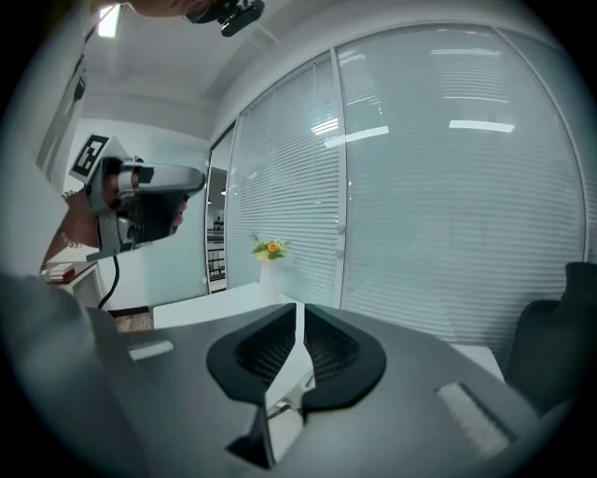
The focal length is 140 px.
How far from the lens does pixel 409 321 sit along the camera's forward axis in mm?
380

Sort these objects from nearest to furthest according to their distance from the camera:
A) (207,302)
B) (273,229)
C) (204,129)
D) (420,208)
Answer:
(420,208)
(207,302)
(273,229)
(204,129)

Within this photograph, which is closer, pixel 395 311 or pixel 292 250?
pixel 395 311

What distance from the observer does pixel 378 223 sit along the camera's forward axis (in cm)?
46.3

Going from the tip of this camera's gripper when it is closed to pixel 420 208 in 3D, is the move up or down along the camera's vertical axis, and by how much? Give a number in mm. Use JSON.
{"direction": "up", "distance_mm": 141}

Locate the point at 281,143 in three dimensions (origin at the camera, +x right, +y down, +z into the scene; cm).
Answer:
(-11.2, -58.5, 79.4)

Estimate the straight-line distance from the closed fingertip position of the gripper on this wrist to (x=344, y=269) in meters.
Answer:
0.48

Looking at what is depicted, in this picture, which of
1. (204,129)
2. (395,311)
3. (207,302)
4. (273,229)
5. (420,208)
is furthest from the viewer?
(204,129)

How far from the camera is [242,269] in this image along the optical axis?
1.05m

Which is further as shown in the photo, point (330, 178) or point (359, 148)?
point (330, 178)

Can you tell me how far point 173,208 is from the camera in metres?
0.14

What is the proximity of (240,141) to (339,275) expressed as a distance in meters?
1.44

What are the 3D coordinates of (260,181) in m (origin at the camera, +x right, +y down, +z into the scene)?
(-0.262, -0.372, 0.913)

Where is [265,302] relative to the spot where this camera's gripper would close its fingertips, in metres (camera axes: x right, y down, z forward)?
(-0.143, 0.247, 0.478)

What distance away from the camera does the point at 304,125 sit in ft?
2.22

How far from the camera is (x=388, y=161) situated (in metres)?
0.43

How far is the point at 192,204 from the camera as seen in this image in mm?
1716

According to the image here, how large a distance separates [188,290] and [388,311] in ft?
7.64

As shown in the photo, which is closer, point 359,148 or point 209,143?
point 359,148

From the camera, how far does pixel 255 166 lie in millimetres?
964

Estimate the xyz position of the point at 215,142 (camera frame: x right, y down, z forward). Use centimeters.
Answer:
(-120.7, -134.4, 163.0)

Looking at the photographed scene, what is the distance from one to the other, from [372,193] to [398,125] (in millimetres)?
294

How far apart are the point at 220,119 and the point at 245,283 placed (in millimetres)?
2297

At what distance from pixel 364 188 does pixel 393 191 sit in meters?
0.11

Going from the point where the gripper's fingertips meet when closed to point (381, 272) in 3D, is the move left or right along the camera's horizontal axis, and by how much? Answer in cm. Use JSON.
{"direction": "right", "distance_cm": 30.5}

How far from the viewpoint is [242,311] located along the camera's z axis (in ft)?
1.85

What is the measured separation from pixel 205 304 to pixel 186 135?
2408 millimetres
